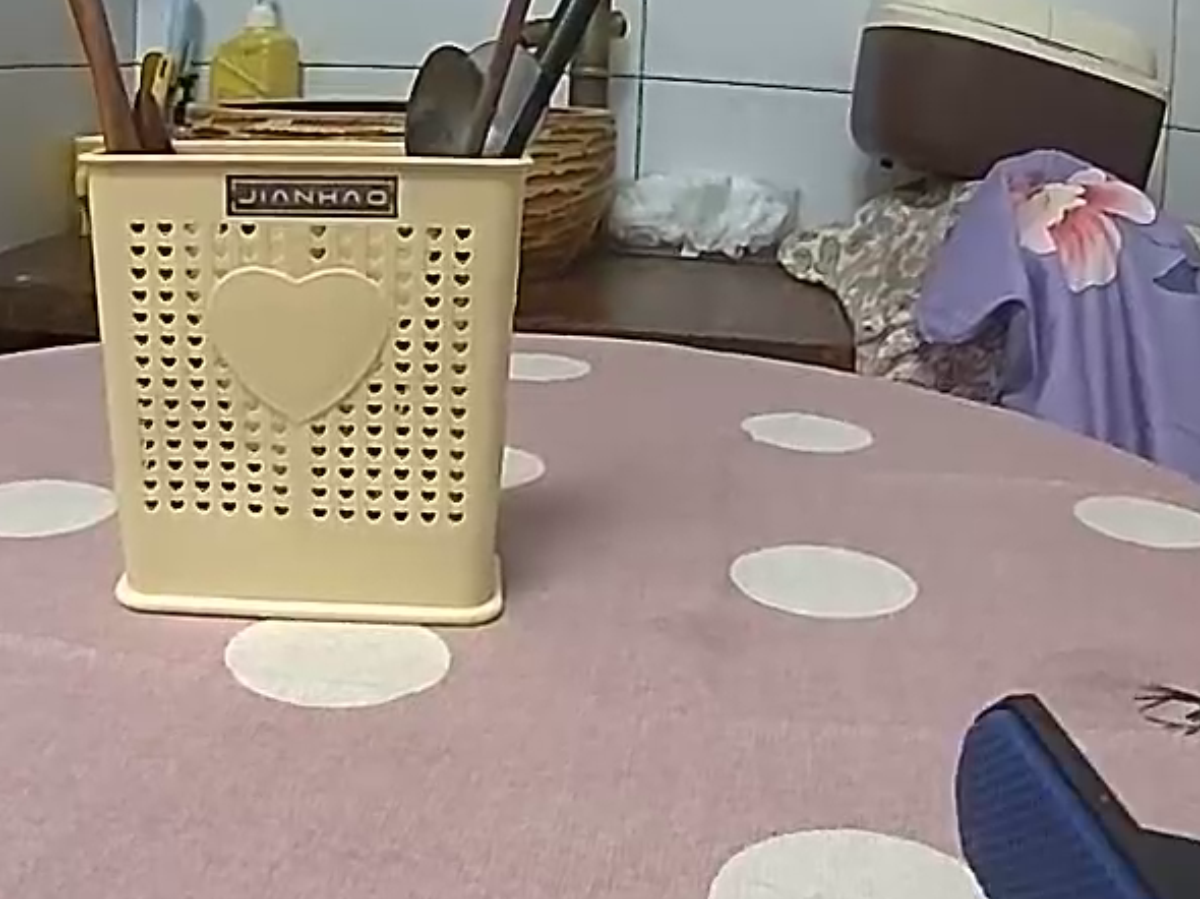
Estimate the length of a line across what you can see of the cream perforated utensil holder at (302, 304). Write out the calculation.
True size: about 13.0 cm
Edges: (104, 368), (506, 393)
Apparent size = sqrt((506 - 104)^2 + (393 - 368)^2) = 403 px
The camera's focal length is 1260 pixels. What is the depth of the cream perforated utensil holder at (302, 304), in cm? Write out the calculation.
Depth = focal length * true size / apparent size = 1260 * 13.0 / 403 = 40.6 cm
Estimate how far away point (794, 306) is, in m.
1.00
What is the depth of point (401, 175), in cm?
37.6
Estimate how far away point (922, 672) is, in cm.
37.8
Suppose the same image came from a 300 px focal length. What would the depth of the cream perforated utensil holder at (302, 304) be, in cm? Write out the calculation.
Depth = focal length * true size / apparent size = 300 * 13.0 / 403 = 9.7 cm
